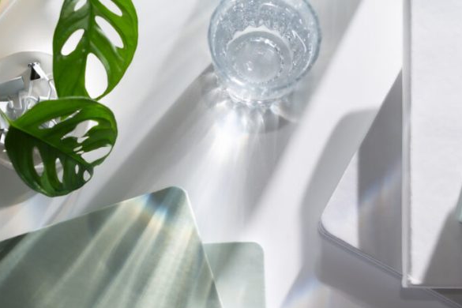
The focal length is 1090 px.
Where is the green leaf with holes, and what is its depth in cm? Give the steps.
Position in the image: (61, 143)
Edges: (14, 169), (112, 114)
Span in pixels = √((112 - 14)² + (169 - 114)²) = 112 px
Physical span ≈ 6.4 cm
Distance from the camera = focal length × physical span / span in pixels = 1090 × 6.4 / 112 = 62.3 cm
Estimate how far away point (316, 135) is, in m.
0.767
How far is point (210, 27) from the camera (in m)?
0.754
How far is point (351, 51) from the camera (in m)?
0.771
